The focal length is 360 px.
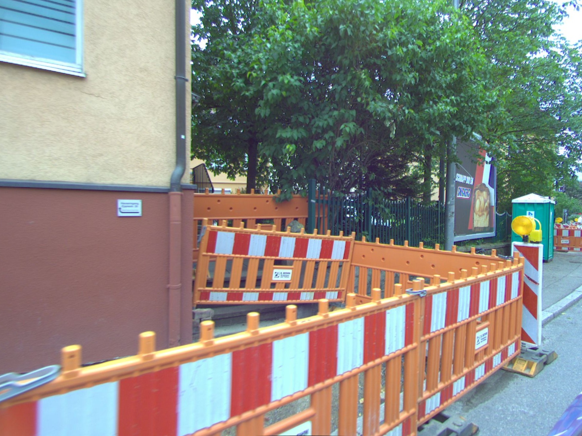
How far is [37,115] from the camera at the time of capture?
10.6 ft

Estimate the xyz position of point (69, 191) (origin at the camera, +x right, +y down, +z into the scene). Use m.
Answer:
(-1.95, -0.22, 3.25)

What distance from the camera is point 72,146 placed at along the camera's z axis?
336cm

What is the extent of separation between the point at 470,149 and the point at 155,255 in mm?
7362

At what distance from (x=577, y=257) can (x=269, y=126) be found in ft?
43.2

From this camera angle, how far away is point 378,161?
7.94m

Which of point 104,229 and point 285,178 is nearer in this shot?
point 104,229

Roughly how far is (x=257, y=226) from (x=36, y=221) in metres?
2.58

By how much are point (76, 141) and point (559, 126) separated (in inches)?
574

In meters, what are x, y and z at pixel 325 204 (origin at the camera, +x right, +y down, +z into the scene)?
(0.52, -0.20, 5.42)

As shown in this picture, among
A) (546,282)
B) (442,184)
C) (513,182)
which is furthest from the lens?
(513,182)

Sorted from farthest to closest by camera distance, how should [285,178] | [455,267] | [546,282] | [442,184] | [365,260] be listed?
[442,184] → [455,267] → [546,282] → [285,178] → [365,260]

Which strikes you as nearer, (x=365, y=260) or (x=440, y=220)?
(x=365, y=260)

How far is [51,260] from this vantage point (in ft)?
10.5

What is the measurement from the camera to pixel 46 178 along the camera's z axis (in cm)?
324

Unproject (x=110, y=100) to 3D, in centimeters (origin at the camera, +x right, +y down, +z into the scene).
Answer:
(-172, -109, 349)

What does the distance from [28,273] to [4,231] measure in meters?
0.38

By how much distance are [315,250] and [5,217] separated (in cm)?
320

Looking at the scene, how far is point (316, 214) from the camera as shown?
5501mm

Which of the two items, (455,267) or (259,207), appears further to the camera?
(455,267)

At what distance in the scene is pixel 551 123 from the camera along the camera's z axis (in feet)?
39.7

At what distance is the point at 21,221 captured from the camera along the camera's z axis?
3.10 meters

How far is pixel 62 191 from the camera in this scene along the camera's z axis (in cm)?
324
